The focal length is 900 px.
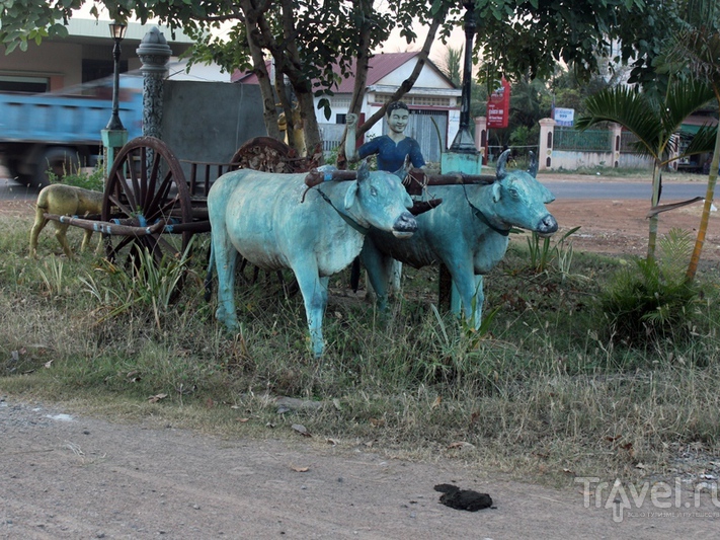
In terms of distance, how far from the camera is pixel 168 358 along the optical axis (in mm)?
6042

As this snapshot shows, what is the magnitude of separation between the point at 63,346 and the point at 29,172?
39.0 feet

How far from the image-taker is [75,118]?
1768 centimetres

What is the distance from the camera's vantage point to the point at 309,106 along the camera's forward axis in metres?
9.61

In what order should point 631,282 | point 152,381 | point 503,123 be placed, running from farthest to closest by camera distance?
point 503,123 → point 631,282 → point 152,381

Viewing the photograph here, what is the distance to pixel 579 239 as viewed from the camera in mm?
13379

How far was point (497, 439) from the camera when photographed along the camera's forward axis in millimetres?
5046

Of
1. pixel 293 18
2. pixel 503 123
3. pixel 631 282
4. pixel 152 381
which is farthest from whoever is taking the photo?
pixel 503 123

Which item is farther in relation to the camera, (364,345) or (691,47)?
(691,47)

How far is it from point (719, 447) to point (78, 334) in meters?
4.29

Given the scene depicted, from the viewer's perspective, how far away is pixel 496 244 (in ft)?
21.4

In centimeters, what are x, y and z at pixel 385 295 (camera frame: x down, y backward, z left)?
(20, -707, -20)

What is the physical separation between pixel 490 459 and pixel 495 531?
86cm

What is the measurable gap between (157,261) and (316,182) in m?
2.26

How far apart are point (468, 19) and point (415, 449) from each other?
155 inches

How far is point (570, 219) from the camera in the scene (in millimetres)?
16583

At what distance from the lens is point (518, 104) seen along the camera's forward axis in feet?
133

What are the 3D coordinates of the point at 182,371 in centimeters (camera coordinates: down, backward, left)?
(66, -584, 116)

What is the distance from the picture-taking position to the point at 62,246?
9312mm

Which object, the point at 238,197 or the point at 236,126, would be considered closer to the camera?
the point at 238,197

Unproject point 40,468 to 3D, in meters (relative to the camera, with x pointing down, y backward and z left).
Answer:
(1.00, -4.50, 1.61)

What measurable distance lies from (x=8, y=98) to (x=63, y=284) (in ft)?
36.3
